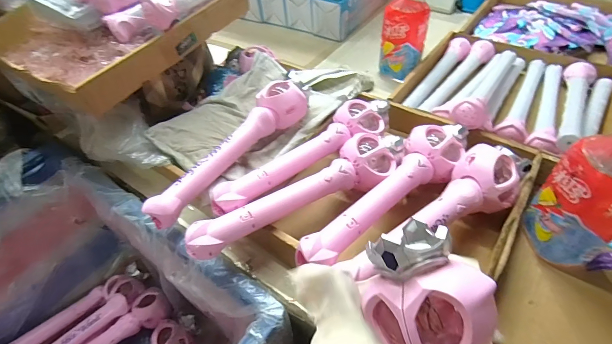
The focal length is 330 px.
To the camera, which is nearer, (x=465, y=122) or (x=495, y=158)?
(x=495, y=158)

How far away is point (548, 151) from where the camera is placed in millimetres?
535

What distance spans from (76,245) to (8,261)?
129mm

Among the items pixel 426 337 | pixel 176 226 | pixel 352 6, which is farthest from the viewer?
pixel 352 6

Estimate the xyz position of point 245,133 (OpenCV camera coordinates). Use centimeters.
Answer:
(-10.2, -6.5, 56.5)

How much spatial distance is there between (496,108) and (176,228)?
2.065ft

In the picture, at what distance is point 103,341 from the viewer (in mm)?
737

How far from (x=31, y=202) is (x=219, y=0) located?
1.735ft

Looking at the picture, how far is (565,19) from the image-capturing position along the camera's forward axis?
0.846 metres

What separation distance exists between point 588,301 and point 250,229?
17.55 inches

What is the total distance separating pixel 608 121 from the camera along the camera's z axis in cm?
61.6

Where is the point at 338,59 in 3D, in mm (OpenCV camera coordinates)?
(85, -299, 881)

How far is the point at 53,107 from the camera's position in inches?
23.15

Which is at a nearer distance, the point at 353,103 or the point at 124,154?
the point at 124,154

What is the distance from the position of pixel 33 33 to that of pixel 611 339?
108.1cm

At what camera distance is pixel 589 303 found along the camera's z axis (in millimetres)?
424

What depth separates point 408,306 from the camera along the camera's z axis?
0.237 m

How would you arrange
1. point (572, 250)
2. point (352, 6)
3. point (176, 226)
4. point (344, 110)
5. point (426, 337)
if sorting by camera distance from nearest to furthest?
point (426, 337)
point (572, 250)
point (176, 226)
point (344, 110)
point (352, 6)

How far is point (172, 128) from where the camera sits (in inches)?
23.81

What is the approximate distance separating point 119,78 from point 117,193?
0.628 ft

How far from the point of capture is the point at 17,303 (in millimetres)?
711

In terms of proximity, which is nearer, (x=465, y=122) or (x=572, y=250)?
(x=572, y=250)

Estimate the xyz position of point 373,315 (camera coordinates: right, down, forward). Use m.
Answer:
(0.055, 0.116, 0.268)
